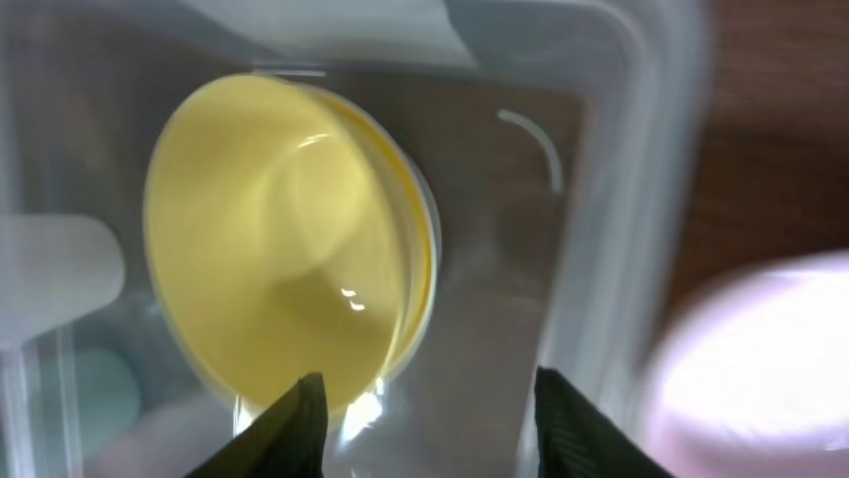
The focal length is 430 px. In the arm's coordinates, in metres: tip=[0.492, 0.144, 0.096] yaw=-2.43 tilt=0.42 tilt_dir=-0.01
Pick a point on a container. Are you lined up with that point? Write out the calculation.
Container: pixel (532, 97)
Where the gripper would land: (495, 282)
Offset right in the image ~ 0.013 m
Offset up in the image ~ 0.078 m
Image right, in the arm's axes = (cos(yaw), sin(yaw)) = (cos(-2.43), sin(-2.43)) = (-0.757, -0.653)
Image up, in the arm's axes = (-sin(yaw), cos(yaw)) = (0.653, -0.757)
Move = offset right * image right + offset up * image up = 0.013 * (-0.757, -0.653) + 0.078 * (0.653, -0.757) = (0.041, -0.068) m
New position = tip + move = (0.492, 0.144) + (0.041, -0.068) = (0.533, 0.076) m
Length of the move = sqrt(0.041**2 + (-0.068)**2) = 0.079 m
Lined up (within 0.02 m)? 0.079 >= 0.02, so no
